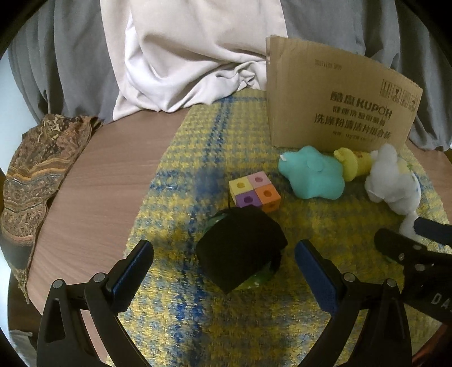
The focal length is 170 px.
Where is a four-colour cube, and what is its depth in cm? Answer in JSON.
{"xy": [254, 189], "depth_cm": 16.7}
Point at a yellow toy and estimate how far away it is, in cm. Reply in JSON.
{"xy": [356, 163], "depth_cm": 15.7}
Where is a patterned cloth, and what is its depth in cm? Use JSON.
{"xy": [179, 319], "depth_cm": 11.2}
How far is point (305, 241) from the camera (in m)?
0.101
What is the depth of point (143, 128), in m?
0.342
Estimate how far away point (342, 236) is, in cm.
14.1
